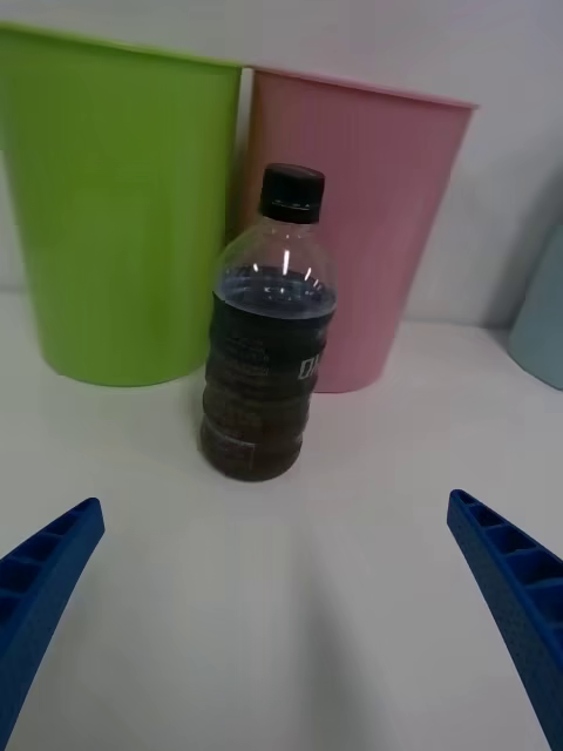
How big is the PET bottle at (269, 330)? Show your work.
Real size ≈ 18.6 cm
Edge pixels: (248, 482), (293, 166)
Size in pixels = √((293 - 248)² + (482 - 166)²) = 319 px
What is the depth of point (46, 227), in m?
0.295
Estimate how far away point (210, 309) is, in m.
0.382
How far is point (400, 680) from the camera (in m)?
0.204
